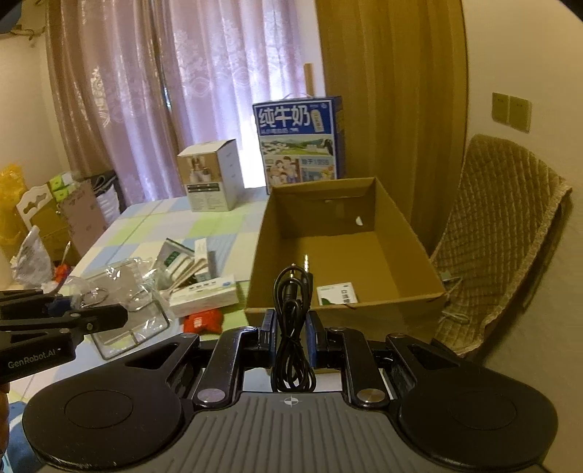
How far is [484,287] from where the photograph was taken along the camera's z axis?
0.641 m

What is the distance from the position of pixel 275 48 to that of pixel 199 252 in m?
1.314

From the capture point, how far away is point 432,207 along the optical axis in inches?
36.32

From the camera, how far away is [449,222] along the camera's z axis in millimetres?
837

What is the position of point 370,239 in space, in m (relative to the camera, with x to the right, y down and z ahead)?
(0.169, -0.027, 0.557)

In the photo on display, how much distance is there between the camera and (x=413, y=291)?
354mm

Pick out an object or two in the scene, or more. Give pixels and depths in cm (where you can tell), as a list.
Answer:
- padded chair (503,232): 56.1 cm
- small white-green packet (336,294): 40.4 cm
- coiled black cable (293,327)

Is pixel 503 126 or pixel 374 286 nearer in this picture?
pixel 374 286

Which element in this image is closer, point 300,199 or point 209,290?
point 209,290

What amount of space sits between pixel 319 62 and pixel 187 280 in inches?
29.11

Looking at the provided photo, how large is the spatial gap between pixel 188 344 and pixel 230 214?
0.676 m

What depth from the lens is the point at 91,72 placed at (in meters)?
1.158

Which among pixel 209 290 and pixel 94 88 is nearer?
pixel 209 290

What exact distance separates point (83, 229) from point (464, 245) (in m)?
1.744

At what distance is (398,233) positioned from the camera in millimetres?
410

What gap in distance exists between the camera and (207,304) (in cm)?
42.7

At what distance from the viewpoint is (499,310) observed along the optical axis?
553mm

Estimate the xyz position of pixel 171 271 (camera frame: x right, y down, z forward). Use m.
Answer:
(-0.217, 0.034, 0.466)
